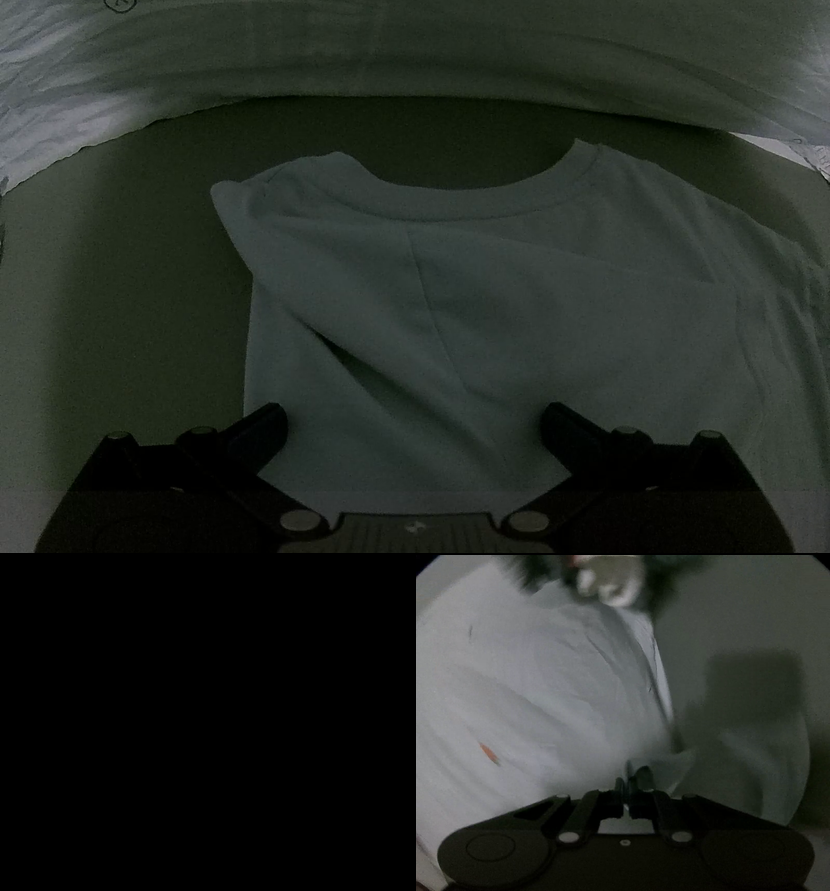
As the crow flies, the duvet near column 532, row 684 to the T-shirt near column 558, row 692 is 2.7 inches.
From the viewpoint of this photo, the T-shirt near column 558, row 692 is 15.2 inches away.
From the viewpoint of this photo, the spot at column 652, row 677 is 16.2 inches away.
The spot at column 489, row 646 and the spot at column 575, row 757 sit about 14.9 inches from each other.
